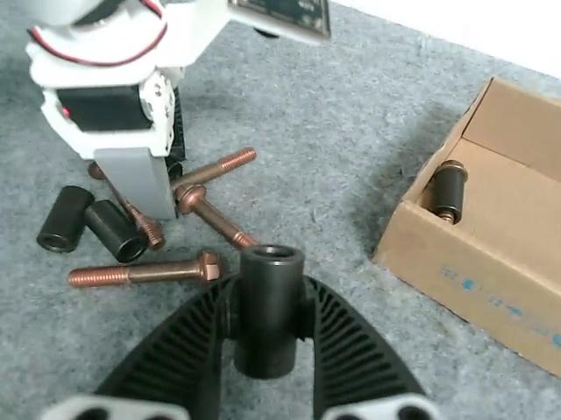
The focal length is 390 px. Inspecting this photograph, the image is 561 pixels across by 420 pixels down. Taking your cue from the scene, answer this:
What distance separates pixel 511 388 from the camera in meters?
0.18

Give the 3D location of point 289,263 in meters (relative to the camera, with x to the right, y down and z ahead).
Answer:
(0.000, 0.016, 0.117)

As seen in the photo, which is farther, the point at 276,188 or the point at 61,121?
the point at 276,188

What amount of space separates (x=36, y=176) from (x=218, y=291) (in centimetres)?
18.1

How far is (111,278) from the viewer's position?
19.2cm

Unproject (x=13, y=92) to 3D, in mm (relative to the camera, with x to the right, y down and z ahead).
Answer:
(-200, -85, 284)

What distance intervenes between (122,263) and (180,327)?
0.12m

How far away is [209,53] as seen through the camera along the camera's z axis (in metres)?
0.34

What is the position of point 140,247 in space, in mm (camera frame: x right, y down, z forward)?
(-79, 19, 207)

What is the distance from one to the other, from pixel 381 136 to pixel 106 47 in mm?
204

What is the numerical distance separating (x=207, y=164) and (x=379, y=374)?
198 millimetres

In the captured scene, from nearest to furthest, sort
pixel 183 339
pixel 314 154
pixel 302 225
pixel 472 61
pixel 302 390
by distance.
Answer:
pixel 183 339 < pixel 302 390 < pixel 302 225 < pixel 314 154 < pixel 472 61

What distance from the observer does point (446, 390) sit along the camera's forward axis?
180 mm

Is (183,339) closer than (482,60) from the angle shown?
Yes

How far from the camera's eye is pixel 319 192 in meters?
0.25

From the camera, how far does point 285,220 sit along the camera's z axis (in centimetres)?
23.4

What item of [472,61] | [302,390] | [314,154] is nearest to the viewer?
[302,390]

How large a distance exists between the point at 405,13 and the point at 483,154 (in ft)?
0.66

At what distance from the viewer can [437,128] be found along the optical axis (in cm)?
30.8

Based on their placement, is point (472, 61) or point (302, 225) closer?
point (302, 225)

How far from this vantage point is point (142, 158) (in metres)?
0.17

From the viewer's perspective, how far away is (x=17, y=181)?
232 mm

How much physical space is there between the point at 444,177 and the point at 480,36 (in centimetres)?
22.6
